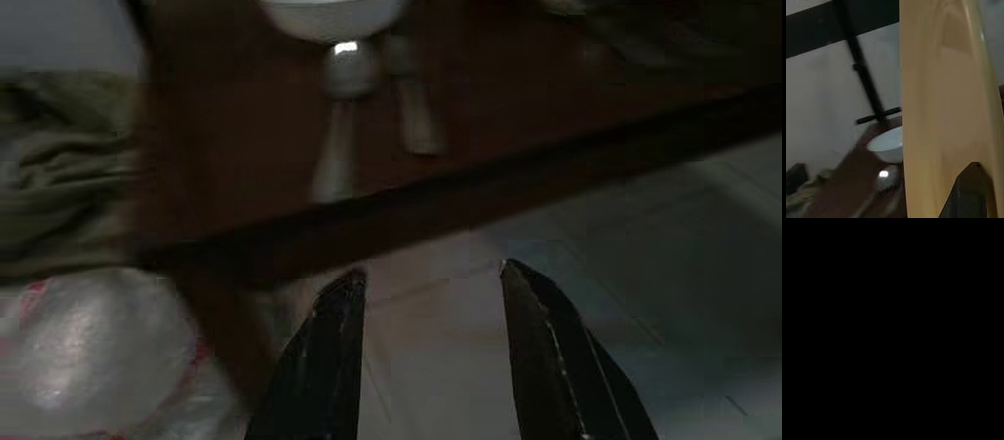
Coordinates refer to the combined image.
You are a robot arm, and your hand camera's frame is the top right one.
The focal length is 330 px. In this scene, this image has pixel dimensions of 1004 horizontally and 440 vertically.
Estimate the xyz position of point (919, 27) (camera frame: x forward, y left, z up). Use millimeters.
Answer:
(176, -13, 42)

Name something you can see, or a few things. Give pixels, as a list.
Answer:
- plate [939,100]

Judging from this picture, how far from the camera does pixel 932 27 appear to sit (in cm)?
15.6

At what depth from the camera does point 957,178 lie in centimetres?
8.9

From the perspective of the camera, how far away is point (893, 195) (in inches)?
21.55

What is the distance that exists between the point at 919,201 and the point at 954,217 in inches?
5.13

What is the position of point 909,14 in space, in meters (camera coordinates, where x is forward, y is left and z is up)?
(0.188, -0.009, 0.052)

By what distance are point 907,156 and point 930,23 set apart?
9.7 cm

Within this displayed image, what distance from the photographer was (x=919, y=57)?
0.18 metres

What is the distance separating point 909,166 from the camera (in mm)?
220

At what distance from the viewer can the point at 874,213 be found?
1.663ft

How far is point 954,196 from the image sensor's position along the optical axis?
0.08m

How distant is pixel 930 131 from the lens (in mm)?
178
